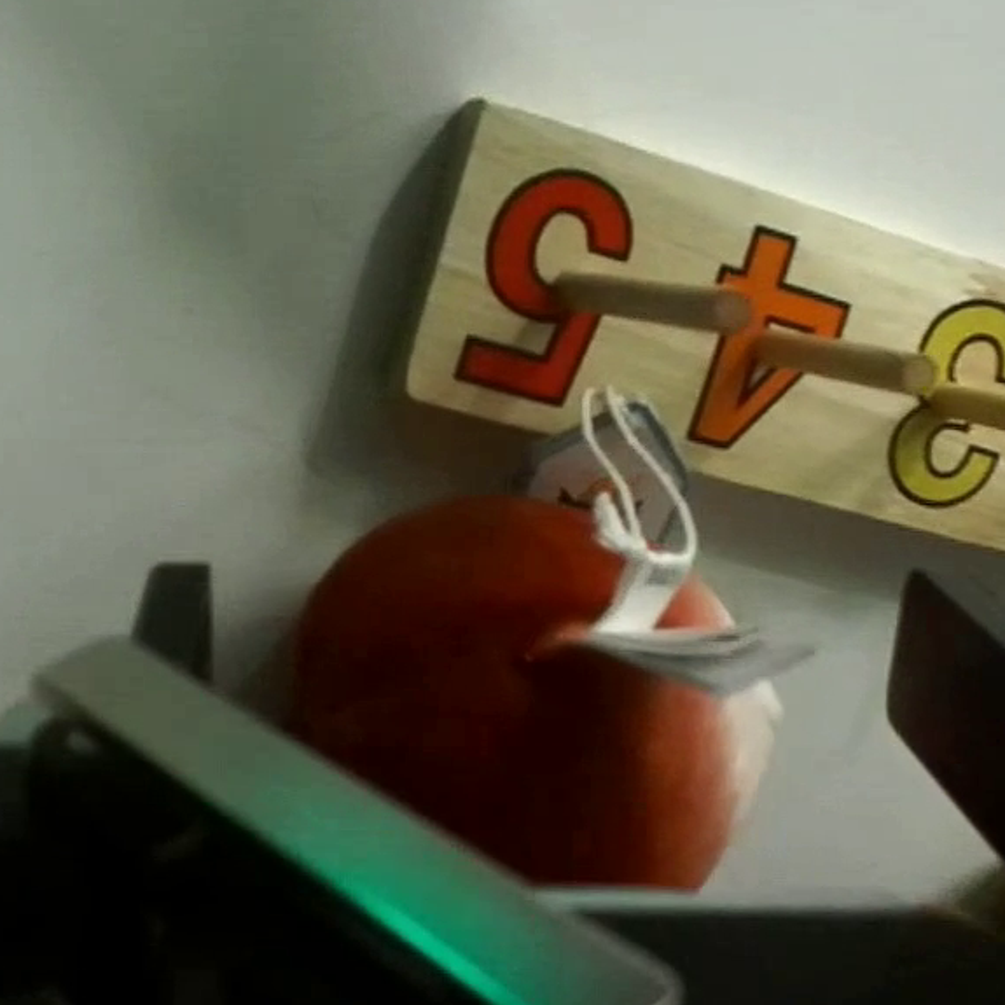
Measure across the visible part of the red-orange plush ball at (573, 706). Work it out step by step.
Actual size ≈ 6.9 cm
Opposite edges: (336, 562), (735, 804)
Apparent size = √((735 − 336)² + (804 − 562)²) = 467 px
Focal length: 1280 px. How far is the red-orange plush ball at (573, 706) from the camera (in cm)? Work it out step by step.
Depth = focal length × actual size / apparent size = 1280 × 6.9 / 467 = 18.9 cm
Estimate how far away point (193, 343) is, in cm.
22.7
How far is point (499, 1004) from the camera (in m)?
0.072
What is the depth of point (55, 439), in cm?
22.5
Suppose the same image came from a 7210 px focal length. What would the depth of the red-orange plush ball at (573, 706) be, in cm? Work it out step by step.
Depth = focal length × actual size / apparent size = 7210 × 6.9 / 467 = 106.5 cm
